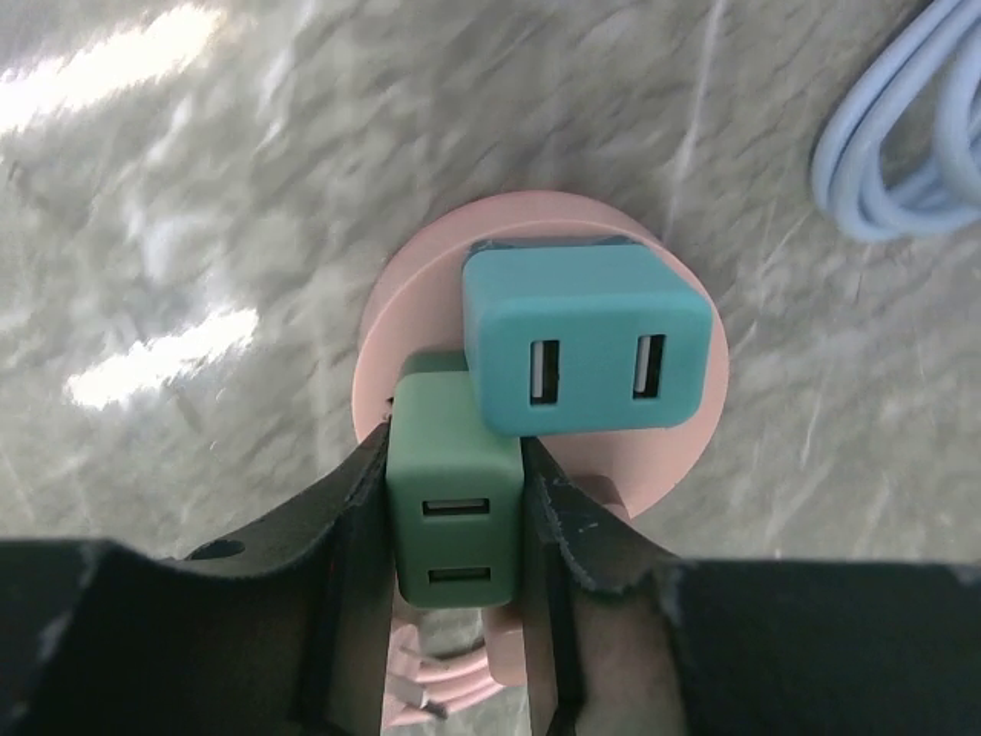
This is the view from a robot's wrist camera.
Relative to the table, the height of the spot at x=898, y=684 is 0.15 m.
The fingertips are 0.04 m off the table.
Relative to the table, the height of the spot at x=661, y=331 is 0.08 m.
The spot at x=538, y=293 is 0.07 m above the table.
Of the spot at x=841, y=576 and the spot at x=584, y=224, the spot at x=584, y=224 is lower.
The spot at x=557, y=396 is 0.08 m above the table.
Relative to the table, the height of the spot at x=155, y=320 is 0.00 m.
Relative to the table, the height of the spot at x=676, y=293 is 0.08 m.
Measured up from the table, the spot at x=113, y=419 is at 0.00 m.
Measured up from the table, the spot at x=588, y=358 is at 0.08 m.
